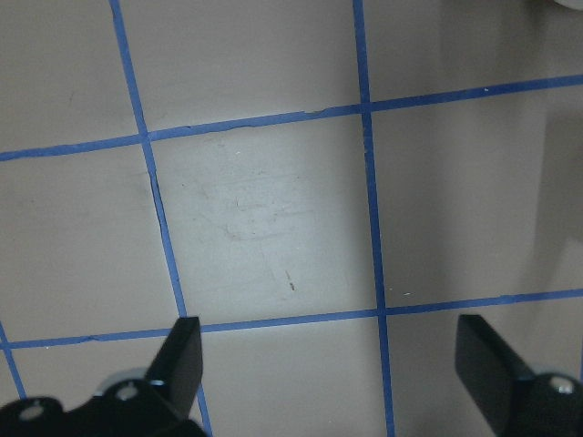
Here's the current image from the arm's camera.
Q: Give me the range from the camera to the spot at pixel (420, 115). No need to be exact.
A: 44 centimeters from the camera.
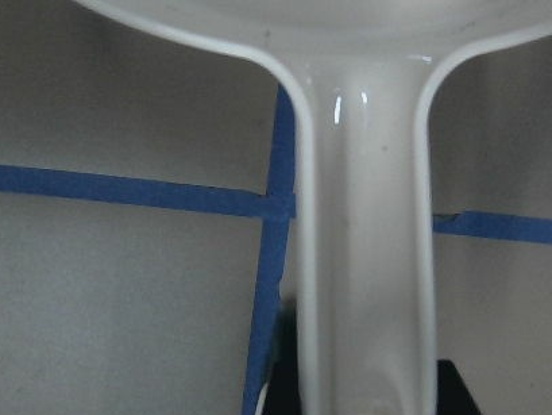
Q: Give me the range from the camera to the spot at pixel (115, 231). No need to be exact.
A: 24 centimeters from the camera.
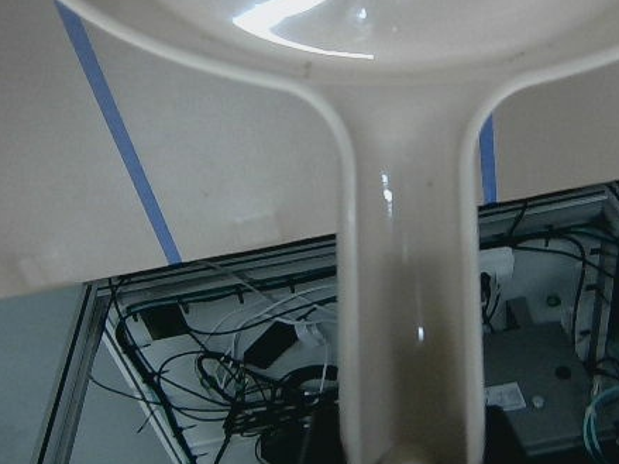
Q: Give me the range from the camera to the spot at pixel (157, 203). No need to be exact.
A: 46 centimeters from the camera.
